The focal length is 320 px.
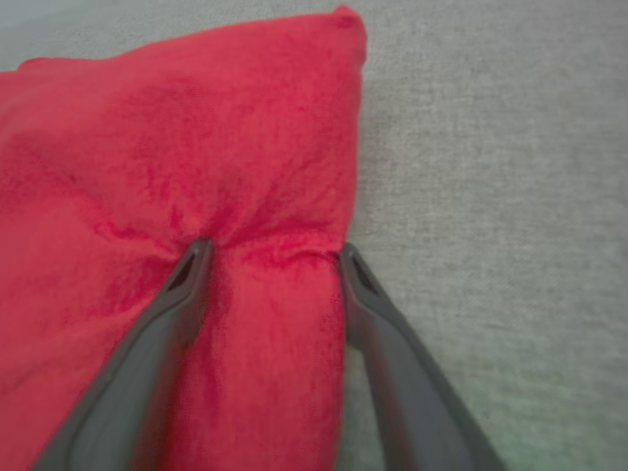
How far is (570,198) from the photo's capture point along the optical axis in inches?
3.76

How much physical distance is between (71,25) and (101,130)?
218 millimetres

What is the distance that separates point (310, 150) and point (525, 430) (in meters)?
0.084

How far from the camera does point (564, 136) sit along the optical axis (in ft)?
0.346

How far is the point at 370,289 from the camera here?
8.7cm

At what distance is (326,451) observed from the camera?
0.240 feet

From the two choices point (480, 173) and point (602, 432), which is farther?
point (480, 173)

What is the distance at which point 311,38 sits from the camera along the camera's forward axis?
0.097 meters

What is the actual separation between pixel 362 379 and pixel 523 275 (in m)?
0.049

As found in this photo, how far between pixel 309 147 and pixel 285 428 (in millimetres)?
73

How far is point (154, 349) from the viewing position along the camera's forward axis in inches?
2.57

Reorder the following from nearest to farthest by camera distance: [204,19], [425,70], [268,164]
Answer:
1. [268,164]
2. [425,70]
3. [204,19]

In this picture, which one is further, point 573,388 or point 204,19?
point 204,19

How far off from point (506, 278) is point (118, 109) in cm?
12.2

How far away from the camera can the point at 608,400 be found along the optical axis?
0.073m

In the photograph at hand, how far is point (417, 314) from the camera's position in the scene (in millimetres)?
86

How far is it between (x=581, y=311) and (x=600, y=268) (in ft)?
0.044

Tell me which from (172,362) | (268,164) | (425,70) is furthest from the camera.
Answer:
(425,70)

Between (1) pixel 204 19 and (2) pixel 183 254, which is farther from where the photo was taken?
(1) pixel 204 19

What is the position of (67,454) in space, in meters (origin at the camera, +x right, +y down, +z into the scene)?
(-0.039, 0.035, 0.045)

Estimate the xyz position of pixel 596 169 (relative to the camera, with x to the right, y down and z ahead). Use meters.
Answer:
(0.082, -0.019, 0.099)

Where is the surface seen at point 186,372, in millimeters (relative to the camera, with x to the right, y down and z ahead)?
(-34, 36, 80)

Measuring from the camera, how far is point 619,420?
2.81 inches
